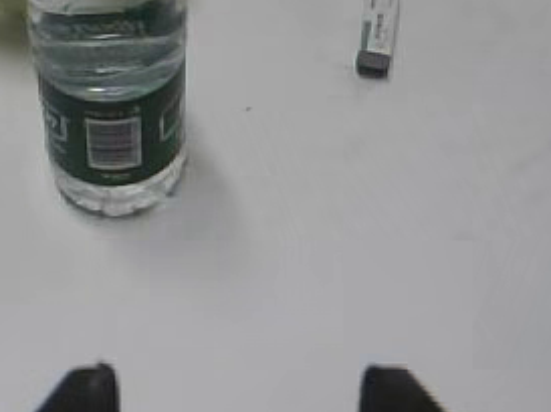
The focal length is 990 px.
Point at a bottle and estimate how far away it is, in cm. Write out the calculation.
Location: (103, 27)
Endpoints: (27, 9), (186, 9)
Size in the image = 186 - 27 = 159 px
Real size ≈ 5.5 cm
Depth = focal length * real size / size in the image = 990 * 5.5 / 159 = 34.2 cm
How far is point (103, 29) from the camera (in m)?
0.34
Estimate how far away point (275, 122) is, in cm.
45.7
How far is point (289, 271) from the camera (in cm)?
40.8
